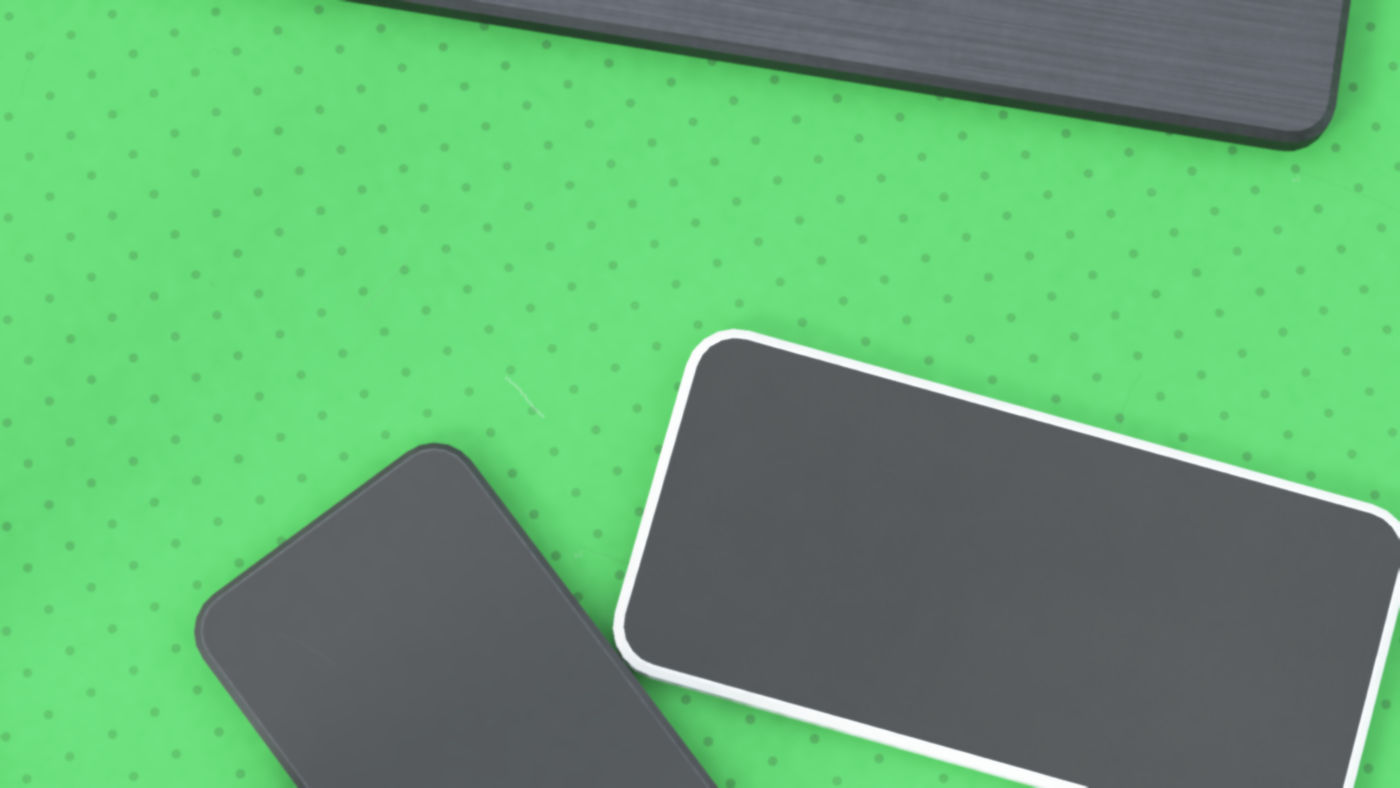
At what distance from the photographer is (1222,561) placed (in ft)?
2.958

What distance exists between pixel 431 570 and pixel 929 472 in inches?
4.14

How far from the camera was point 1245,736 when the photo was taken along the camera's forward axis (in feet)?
2.936

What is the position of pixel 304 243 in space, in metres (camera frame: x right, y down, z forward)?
(-0.084, -0.032, 0.921)

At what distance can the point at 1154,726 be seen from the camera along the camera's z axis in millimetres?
895

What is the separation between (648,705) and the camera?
896 millimetres

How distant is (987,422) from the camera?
0.906m

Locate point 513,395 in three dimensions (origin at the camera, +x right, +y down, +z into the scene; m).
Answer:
(-0.039, 0.000, 0.915)

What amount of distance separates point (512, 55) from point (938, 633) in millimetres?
154

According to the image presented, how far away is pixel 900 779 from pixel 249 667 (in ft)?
0.447

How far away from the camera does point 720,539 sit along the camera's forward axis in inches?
35.50

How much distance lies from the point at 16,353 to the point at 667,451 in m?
0.139

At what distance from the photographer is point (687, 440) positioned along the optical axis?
2.970 feet

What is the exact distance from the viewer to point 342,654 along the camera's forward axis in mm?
897

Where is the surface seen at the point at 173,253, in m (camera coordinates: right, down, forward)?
(-0.111, -0.030, 0.920)

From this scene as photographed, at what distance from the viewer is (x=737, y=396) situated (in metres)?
0.907

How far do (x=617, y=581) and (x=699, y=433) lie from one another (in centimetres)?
3.5

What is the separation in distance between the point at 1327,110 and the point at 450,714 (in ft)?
0.731
